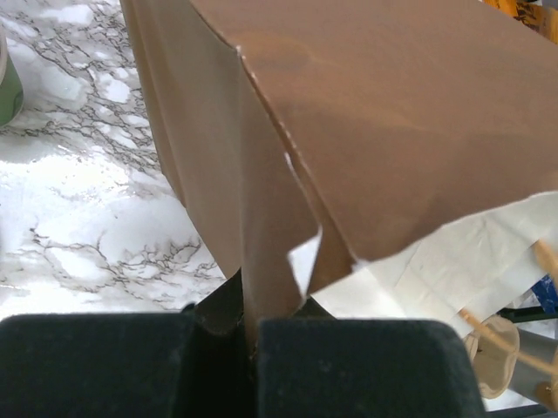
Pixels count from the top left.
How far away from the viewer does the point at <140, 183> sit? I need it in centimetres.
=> 33.2 centimeters
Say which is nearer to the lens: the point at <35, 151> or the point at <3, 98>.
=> the point at <3, 98>
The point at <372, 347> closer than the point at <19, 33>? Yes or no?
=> yes
